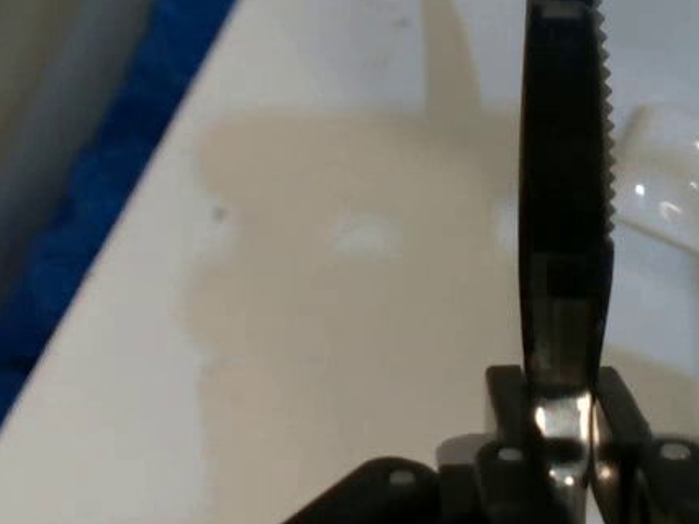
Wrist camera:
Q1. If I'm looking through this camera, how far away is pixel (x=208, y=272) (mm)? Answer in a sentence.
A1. Pixel (x=208, y=272) sits about 302 mm away.

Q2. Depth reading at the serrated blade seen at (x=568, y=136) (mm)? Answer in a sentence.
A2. The depth is 157 mm.

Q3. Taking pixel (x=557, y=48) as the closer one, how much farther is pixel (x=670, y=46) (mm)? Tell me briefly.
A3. 111 mm, approximately.

